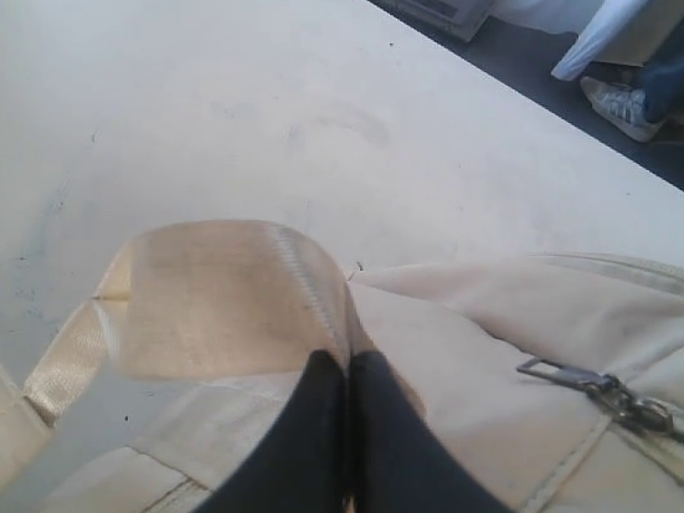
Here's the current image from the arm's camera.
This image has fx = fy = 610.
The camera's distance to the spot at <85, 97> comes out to 408 mm.
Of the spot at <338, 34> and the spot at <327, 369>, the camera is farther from the spot at <338, 34>.
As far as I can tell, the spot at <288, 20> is 522 mm from the camera.
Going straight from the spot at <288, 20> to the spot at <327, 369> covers 474 mm.
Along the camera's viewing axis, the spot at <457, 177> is 493 mm out.
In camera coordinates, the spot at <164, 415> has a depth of 301 mm.
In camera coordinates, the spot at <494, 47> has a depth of 1822 mm.
